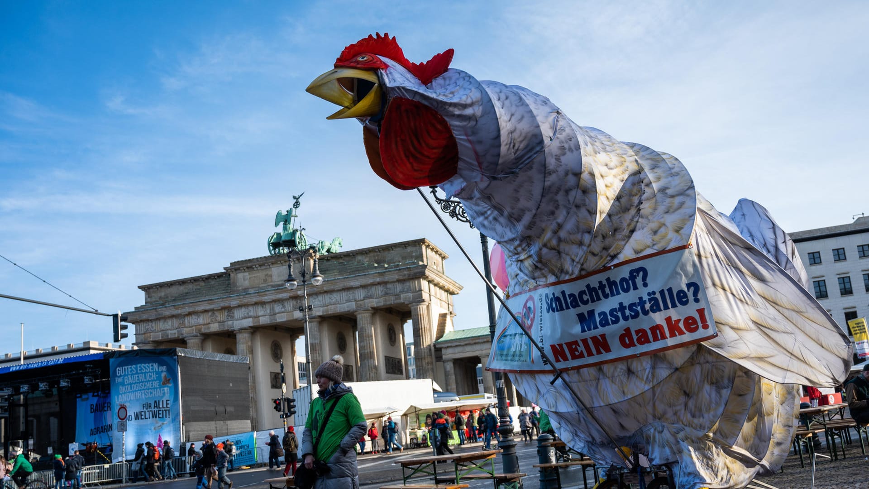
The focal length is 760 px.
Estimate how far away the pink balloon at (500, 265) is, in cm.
603.7
